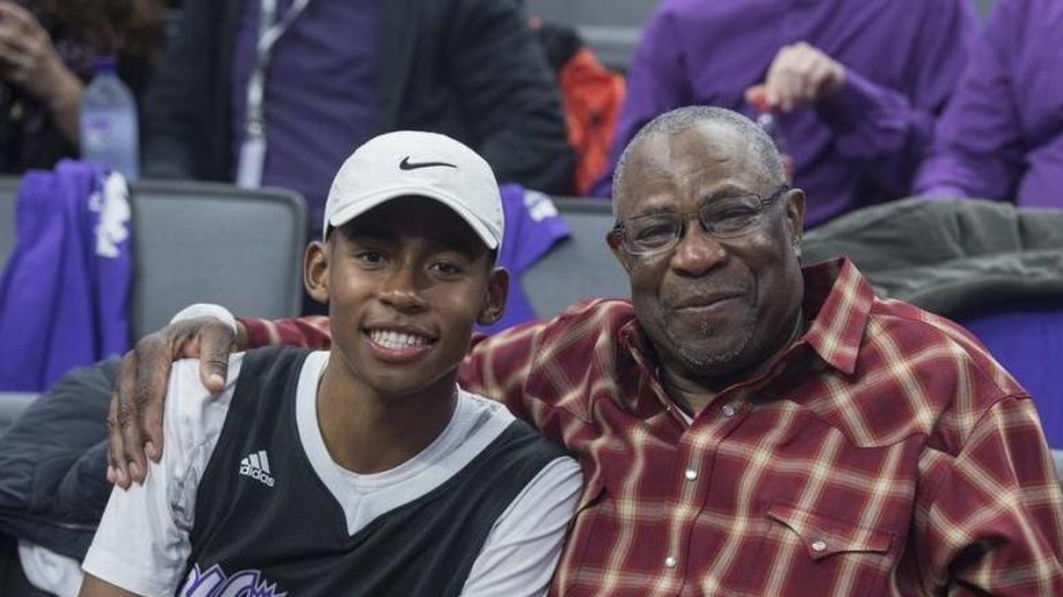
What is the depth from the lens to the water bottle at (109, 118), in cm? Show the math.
Edge pixels: (109, 57), (109, 169)
Actual size across the view: about 26.1 cm
Size in the image = 169 - 57 = 112 px
Focal length: about 2010 px
Depth = focal length * actual size / size in the image = 2010 * 26.1 / 112 = 468.4 cm
